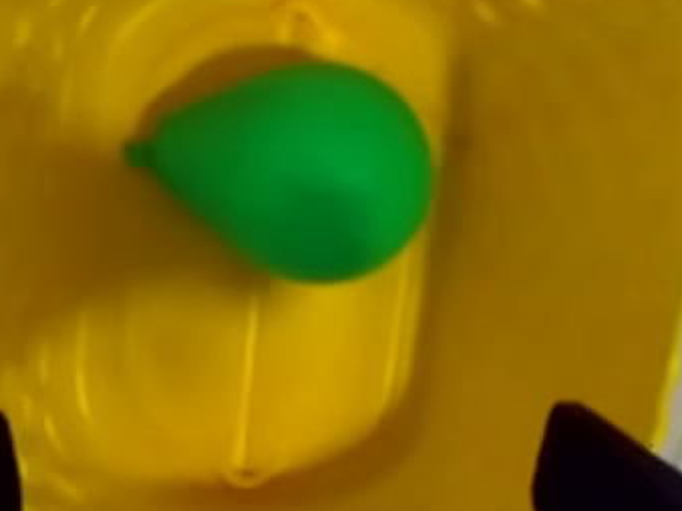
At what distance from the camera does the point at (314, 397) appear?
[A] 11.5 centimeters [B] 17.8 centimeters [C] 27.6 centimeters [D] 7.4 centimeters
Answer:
[C] 27.6 centimeters
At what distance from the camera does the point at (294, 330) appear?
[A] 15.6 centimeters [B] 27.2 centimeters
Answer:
[B] 27.2 centimeters
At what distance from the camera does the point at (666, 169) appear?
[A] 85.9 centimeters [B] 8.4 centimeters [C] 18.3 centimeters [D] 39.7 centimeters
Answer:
[C] 18.3 centimeters
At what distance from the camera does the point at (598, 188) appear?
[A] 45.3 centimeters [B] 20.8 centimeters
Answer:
[B] 20.8 centimeters
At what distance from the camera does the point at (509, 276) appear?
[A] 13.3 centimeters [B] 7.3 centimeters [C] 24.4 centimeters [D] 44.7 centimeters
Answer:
[C] 24.4 centimeters
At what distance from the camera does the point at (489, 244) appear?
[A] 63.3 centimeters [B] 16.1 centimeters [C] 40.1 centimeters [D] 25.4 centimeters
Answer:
[D] 25.4 centimeters
